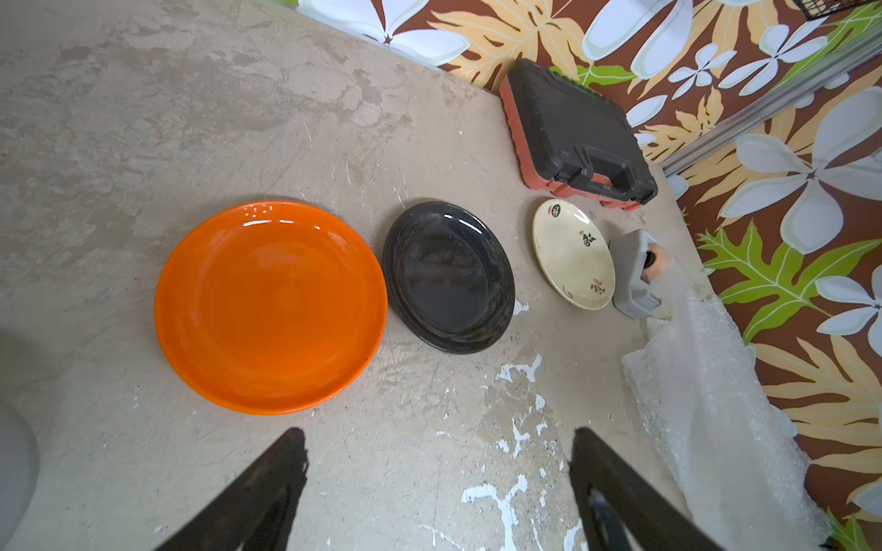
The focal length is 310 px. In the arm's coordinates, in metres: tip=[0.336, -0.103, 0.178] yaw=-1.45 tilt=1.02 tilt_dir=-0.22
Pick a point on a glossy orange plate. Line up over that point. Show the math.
Glossy orange plate: pixel (268, 305)
Where the gripper would land: (332, 441)
Offset right in the picture ≈ -0.060 m
Offset up in the picture ≈ 0.085 m
Picture right, in the arm's axes = (cos(yaw), sin(yaw)) = (cos(-1.45), sin(-1.45)) = (0.121, -0.993)
Picture up, in the arm's axes = (-sin(yaw), cos(yaw)) = (0.993, 0.121)
Move = offset right × picture right + offset up × picture up = -0.060 × (0.121, -0.993) + 0.085 × (0.993, 0.121) = (0.077, 0.070) m
New position = tip + move = (0.336, -0.103) + (0.077, 0.070) = (0.413, -0.033) m
Distance to move = √(0.077² + 0.070²) = 0.104 m
Lined up to begin with (within 0.02 m)? 0.104 ≥ 0.02, so no
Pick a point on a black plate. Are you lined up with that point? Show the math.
Black plate: pixel (449, 276)
Where the gripper would land: (332, 441)
Offset right in the picture ≈ 0.092 m
Offset up in the picture ≈ 0.139 m
Picture right, in the arm's axes = (cos(yaw), sin(yaw)) = (cos(-1.45), sin(-1.45)) = (0.121, -0.993)
Picture up, in the arm's axes = (-sin(yaw), cos(yaw)) = (0.993, 0.121)
Move = offset right × picture right + offset up × picture up = 0.092 × (0.121, -0.993) + 0.139 × (0.993, 0.121) = (0.149, -0.075) m
New position = tip + move = (0.336, -0.103) + (0.149, -0.075) = (0.485, -0.178) m
Distance to move = √(0.149² + (-0.075)²) = 0.167 m
Lined up (within 0.02 m)? 0.167 ≥ 0.02, so no
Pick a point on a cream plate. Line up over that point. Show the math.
Cream plate: pixel (573, 253)
Where the gripper would land: (332, 441)
Offset right in the picture ≈ 0.300 m
Offset up in the picture ≈ 0.219 m
Picture right, in the arm's axes = (cos(yaw), sin(yaw)) = (cos(-1.45), sin(-1.45)) = (0.121, -0.993)
Picture up, in the arm's axes = (-sin(yaw), cos(yaw)) = (0.993, 0.121)
Move = offset right × picture right + offset up × picture up = 0.300 × (0.121, -0.993) + 0.219 × (0.993, 0.121) = (0.254, -0.271) m
New position = tip + move = (0.336, -0.103) + (0.254, -0.271) = (0.590, -0.374) m
Distance to move = √(0.254² + (-0.271)²) = 0.371 m
Lined up to begin with (within 0.02 m)? 0.371 ≥ 0.02, so no
